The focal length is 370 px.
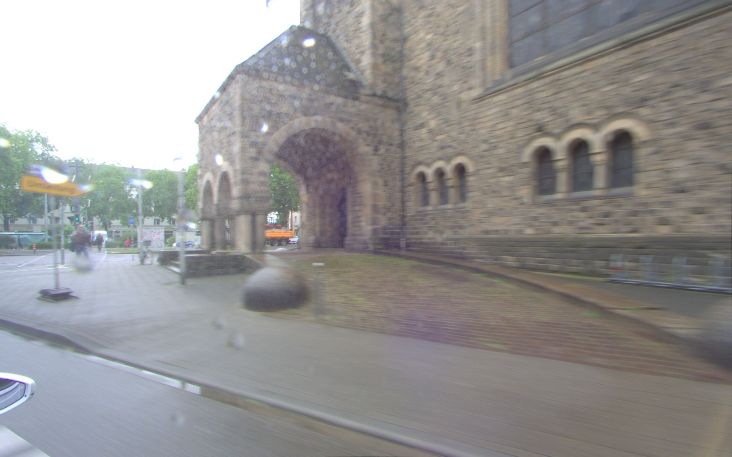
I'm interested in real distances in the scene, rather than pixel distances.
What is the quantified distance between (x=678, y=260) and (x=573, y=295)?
4013 mm

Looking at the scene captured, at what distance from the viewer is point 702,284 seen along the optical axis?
8.18 meters

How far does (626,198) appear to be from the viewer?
946cm

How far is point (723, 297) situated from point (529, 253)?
475 centimetres

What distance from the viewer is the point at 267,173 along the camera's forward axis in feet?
42.8

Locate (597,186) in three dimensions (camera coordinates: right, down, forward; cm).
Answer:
(627, -128, 1016)

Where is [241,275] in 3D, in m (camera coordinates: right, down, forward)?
(-3.86, 1.21, 11.60)

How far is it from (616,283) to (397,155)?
984 cm

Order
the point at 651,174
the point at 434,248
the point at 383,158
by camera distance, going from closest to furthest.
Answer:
1. the point at 651,174
2. the point at 434,248
3. the point at 383,158

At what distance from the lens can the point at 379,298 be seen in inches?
300

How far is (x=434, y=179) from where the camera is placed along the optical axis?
15.2m

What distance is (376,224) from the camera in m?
15.7

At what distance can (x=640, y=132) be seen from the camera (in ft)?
30.3

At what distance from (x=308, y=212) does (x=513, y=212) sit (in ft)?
38.1

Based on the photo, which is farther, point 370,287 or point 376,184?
point 376,184

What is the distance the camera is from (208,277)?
11.5m

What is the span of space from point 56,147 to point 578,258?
328ft

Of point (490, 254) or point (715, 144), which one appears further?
point (490, 254)

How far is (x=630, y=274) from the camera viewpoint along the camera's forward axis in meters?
9.32

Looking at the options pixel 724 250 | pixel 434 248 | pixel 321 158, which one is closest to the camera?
pixel 724 250

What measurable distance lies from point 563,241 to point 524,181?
2.20 m

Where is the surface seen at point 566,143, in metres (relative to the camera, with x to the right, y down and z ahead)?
(5.73, -2.54, 10.73)

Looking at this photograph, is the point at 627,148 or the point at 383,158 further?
the point at 383,158
